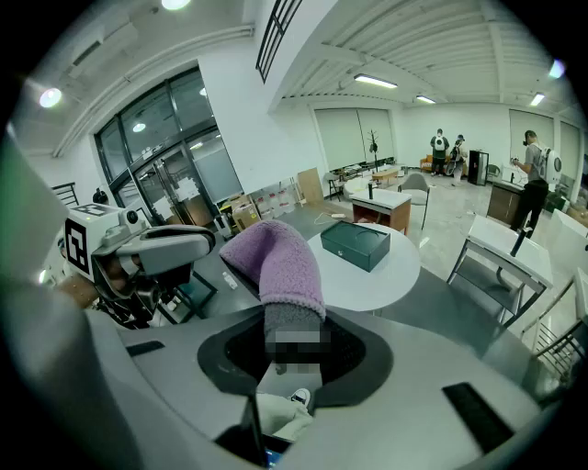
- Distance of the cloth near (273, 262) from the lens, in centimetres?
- Approximately 10 centimetres
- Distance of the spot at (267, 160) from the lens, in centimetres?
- Approximately 312 centimetres
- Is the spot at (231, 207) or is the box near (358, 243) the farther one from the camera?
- The spot at (231, 207)
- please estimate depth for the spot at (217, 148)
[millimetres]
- Approximately 2815 millimetres
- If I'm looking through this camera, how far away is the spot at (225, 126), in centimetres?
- Approximately 250 centimetres
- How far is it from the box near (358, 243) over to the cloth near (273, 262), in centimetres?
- Approximately 45 centimetres
